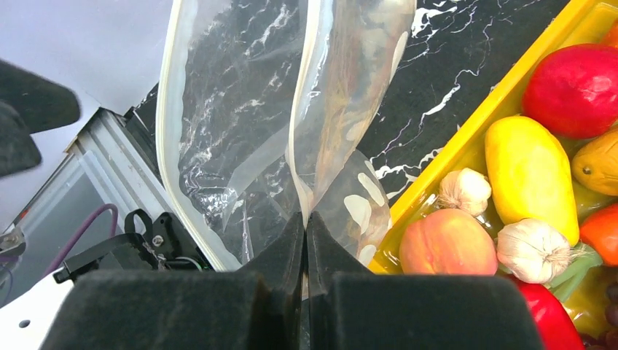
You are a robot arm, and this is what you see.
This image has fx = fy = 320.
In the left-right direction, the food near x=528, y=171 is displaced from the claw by 0.19 m right.
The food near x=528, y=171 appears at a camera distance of 0.26 m.
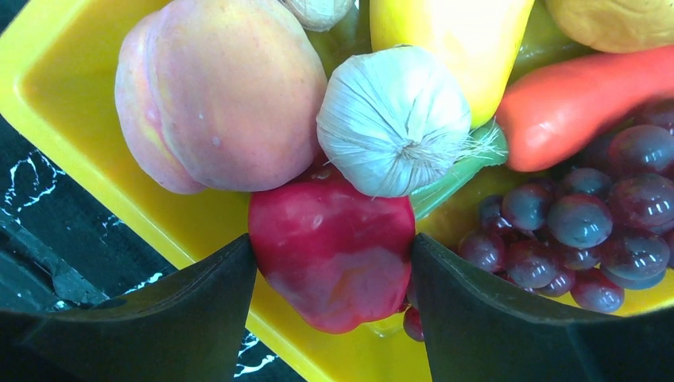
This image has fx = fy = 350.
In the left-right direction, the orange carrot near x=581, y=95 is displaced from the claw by 0.11 m right.
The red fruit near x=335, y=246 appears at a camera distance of 0.12 m.
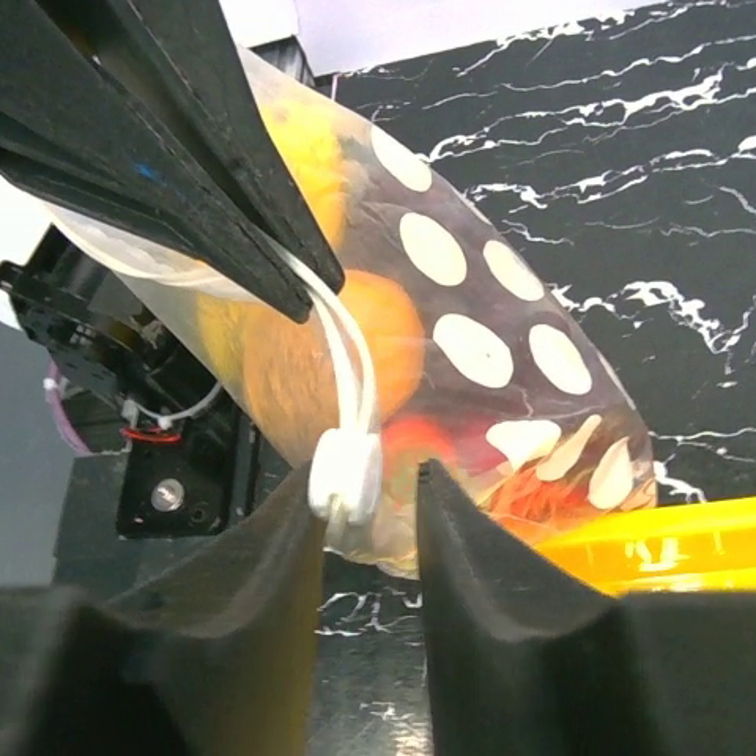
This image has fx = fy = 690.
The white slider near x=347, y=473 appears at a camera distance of 0.12 m.
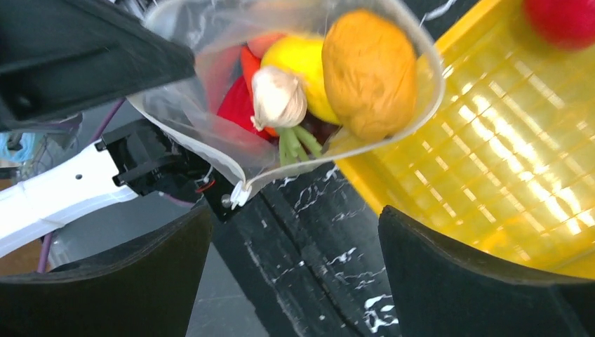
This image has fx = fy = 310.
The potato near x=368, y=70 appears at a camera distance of 0.19 m.
